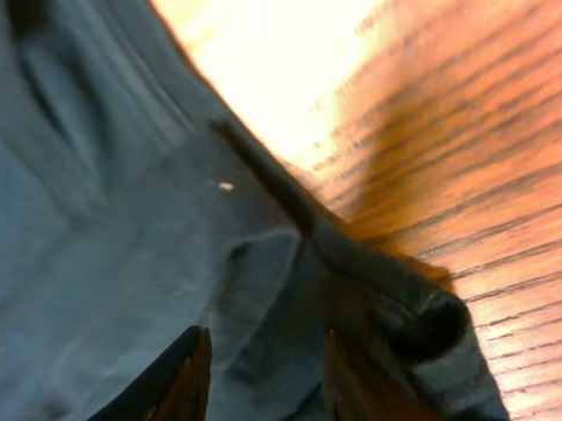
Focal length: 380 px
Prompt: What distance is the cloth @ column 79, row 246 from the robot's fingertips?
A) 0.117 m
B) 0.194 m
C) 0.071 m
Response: C

